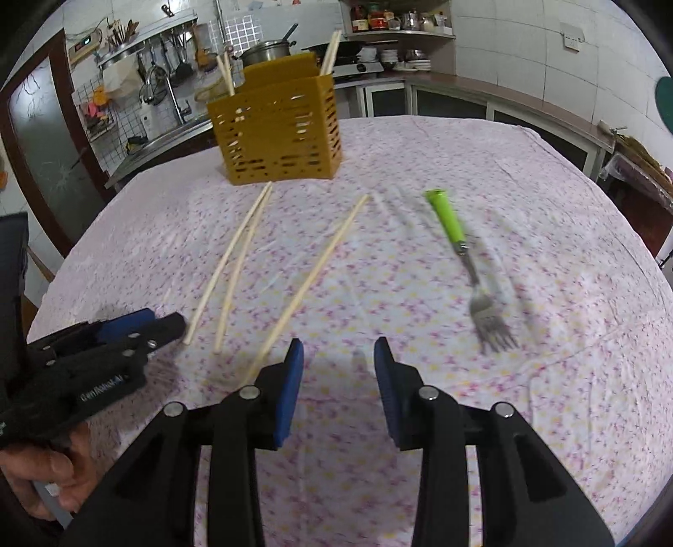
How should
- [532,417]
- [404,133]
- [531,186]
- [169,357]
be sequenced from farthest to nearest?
[404,133], [531,186], [169,357], [532,417]

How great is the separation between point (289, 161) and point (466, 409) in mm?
316

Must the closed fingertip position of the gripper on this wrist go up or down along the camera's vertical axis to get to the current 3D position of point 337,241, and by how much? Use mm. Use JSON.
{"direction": "up", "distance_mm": 67}

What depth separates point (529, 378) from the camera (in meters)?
0.122

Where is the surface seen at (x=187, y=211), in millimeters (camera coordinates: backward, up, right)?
(-308, 91, -207)

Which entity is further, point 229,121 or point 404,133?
point 404,133

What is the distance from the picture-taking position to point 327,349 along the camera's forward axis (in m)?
0.163

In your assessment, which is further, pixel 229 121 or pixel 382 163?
pixel 382 163

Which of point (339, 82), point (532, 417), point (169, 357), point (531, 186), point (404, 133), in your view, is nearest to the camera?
point (532, 417)

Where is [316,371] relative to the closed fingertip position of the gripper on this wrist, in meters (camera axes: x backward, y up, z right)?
(-0.025, -0.022, -0.014)

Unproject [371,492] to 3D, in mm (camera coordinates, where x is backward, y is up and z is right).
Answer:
(-100, -114, 18)

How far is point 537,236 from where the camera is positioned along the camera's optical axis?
0.201 meters

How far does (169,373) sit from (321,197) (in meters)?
0.232

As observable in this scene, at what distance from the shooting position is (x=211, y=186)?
1.128 ft

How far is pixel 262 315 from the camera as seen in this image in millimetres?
187

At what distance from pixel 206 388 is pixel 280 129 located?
11.03 inches

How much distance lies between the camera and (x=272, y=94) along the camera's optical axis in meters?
0.235

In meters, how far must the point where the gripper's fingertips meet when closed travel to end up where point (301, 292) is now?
0.076

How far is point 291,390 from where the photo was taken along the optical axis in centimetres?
8.9

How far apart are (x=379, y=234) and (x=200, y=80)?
5.027 ft

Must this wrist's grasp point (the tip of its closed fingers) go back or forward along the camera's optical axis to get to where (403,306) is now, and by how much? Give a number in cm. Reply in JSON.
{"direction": "forward", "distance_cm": 4.8}

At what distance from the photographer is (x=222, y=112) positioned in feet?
0.839

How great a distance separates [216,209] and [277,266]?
14.8 centimetres

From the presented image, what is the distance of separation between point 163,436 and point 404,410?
75mm

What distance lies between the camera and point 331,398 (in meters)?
0.141

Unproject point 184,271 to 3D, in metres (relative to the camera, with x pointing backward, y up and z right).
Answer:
(-0.231, 0.005, -0.155)
